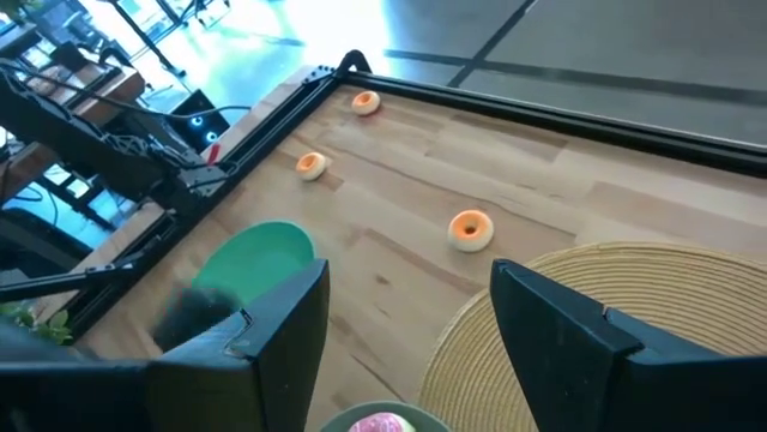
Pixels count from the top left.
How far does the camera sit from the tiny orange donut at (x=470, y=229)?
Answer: ~433 mm
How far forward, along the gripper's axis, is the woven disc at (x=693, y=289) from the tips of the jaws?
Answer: ~183 mm
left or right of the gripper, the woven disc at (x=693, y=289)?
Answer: right
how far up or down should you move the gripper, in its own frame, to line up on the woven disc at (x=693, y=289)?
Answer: down: 116 mm
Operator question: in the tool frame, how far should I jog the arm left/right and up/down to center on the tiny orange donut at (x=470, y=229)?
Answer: right: 87 mm, down: 113 mm
